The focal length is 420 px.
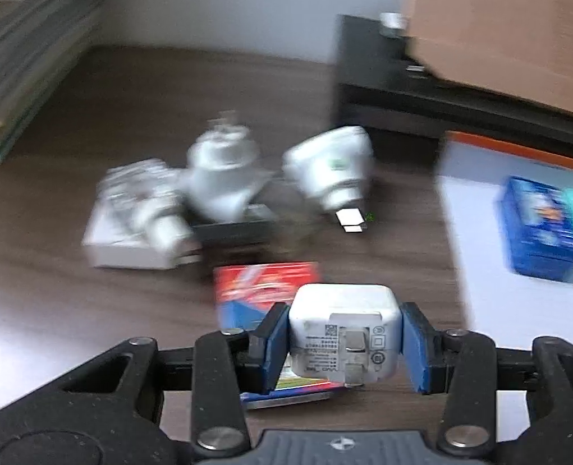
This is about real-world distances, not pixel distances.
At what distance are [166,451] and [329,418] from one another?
0.176m

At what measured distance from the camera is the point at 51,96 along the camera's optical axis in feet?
1.368

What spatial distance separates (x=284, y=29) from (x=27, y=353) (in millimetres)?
462

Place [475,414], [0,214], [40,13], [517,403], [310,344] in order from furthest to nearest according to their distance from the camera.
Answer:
[40,13] > [0,214] > [517,403] > [310,344] > [475,414]

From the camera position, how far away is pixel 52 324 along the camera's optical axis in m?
0.236

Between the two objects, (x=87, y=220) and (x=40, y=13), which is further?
(x=40, y=13)

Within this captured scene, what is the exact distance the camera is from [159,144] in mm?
367

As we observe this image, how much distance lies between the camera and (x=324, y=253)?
0.297 meters

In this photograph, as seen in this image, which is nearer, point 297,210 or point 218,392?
point 218,392

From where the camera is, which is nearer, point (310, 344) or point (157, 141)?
point (310, 344)

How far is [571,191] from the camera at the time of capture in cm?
32.7

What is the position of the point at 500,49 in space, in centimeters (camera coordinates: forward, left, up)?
(33.4, -20.0, 17.6)

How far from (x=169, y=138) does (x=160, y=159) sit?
0.033 meters

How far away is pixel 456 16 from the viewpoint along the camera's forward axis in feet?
1.082

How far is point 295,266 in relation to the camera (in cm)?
26.3

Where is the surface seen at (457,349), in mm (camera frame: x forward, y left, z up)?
(100, -43, -31)

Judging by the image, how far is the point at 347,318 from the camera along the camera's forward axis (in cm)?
13.1

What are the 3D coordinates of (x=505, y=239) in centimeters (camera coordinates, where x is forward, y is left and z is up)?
(31.4, -18.0, -0.7)

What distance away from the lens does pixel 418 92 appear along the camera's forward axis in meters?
0.327

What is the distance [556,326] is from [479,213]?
0.122 m

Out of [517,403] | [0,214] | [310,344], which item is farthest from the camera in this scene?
[0,214]

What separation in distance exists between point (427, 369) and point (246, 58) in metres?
0.497

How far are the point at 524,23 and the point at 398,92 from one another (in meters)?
0.165
